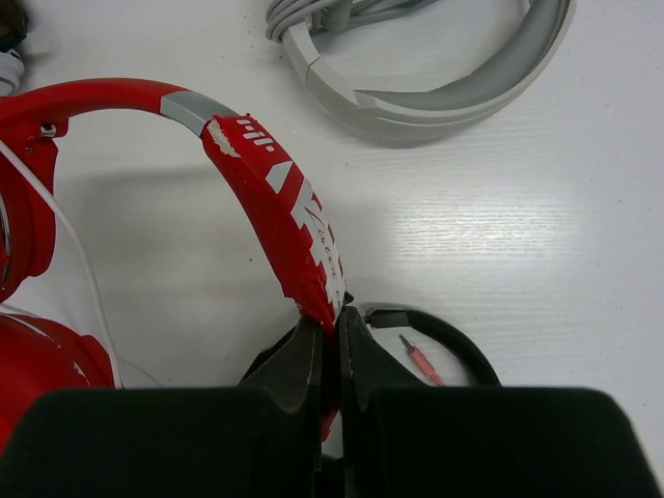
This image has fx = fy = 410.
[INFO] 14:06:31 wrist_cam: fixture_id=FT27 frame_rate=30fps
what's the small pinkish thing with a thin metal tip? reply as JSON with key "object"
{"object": "audio plug"}
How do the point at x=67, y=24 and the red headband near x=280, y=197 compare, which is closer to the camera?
Of the two, the point at x=67, y=24 and the red headband near x=280, y=197, the one nearest the camera is the red headband near x=280, y=197.
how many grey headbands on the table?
Just one
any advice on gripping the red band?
Grip it lightly and avoid dragging on the covering, which is torn and peeling.
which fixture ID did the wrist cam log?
The logged fixture ID is FT27.
